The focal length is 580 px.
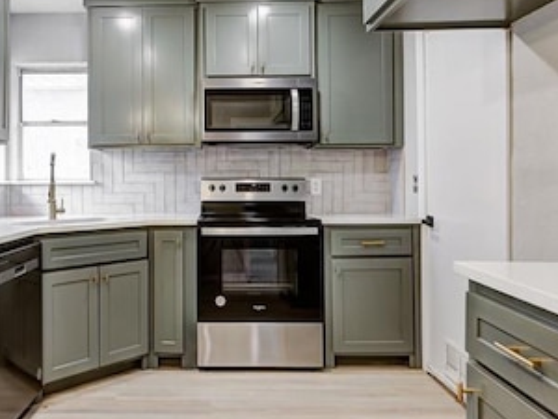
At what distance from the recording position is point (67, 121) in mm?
3938

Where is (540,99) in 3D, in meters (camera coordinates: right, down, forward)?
(0.89, -0.38, 2.13)

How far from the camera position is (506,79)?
2335 mm

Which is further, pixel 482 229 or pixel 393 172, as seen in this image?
pixel 393 172

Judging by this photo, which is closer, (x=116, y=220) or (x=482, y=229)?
(x=482, y=229)

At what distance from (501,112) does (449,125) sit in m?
0.59

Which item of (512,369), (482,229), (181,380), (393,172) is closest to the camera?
(512,369)

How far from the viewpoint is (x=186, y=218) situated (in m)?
3.53

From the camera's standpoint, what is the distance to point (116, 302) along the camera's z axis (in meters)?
3.21

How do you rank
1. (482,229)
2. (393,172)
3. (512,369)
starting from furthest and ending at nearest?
(393,172) → (482,229) → (512,369)

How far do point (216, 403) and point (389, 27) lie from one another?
1928mm

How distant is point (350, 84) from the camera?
379cm

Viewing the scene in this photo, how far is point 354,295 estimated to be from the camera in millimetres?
3531

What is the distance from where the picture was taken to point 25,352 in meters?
2.51

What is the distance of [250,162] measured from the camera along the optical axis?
3981 mm

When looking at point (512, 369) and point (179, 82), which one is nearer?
point (512, 369)

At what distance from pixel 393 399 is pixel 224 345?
0.98m

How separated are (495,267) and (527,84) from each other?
987mm

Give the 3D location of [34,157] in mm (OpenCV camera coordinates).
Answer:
(-1751, -372, 3910)

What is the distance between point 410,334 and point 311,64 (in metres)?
1.75

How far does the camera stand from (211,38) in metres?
3.62

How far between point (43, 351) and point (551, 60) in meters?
2.52

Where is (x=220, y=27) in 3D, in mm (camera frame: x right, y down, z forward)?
(-385, -1165, 3625)
